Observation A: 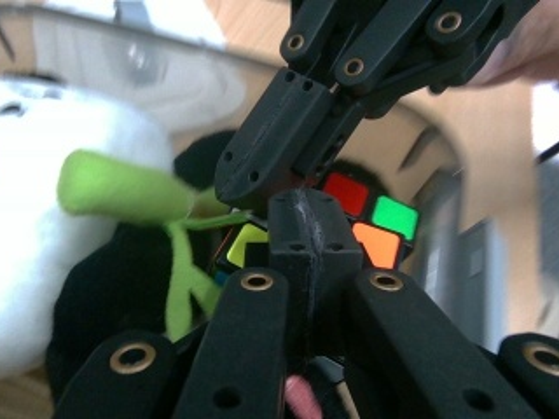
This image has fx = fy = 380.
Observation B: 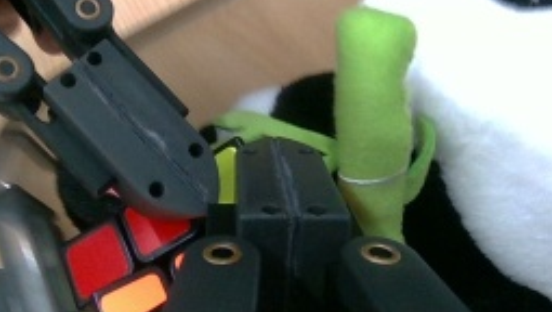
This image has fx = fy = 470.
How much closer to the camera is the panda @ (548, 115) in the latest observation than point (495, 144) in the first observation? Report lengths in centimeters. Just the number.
21.9
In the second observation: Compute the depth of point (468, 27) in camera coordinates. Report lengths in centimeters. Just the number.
13.6
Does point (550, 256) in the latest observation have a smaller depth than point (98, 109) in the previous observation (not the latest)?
Yes
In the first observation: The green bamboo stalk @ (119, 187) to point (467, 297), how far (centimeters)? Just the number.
13.3
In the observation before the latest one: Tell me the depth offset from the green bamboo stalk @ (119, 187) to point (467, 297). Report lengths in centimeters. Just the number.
4.7
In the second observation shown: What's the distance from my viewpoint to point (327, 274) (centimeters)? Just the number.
7.6
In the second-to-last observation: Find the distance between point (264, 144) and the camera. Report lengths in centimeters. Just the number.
10.1
